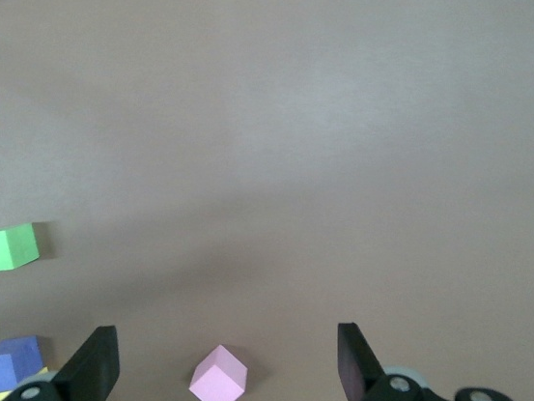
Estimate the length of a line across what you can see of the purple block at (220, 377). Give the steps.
Real size ≈ 8.0 cm
Endpoints: (201, 400), (237, 360)
Apparent size = √((237 − 201)² + (400 − 360)²) = 54 px
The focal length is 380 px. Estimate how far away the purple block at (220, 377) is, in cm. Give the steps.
Distance = focal length × real size / apparent size = 380 × 8.0 / 54 = 56.3 cm
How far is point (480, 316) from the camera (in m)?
0.58
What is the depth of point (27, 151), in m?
0.60
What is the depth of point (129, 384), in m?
0.64
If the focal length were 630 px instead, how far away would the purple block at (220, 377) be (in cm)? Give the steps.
Distance = focal length × real size / apparent size = 630 × 8.0 / 54 = 93.3 cm
